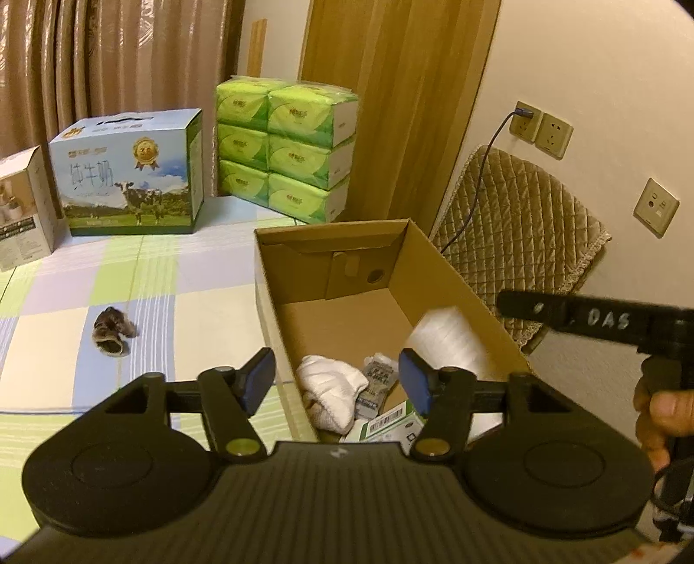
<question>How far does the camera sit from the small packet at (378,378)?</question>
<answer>35.4 cm</answer>
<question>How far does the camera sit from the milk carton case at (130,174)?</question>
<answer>43.0 cm</answer>
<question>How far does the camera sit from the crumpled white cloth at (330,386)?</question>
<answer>30.0 cm</answer>
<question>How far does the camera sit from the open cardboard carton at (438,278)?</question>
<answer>38.7 cm</answer>
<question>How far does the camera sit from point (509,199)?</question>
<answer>67.1 cm</answer>
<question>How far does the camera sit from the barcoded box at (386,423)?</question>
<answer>25.0 cm</answer>
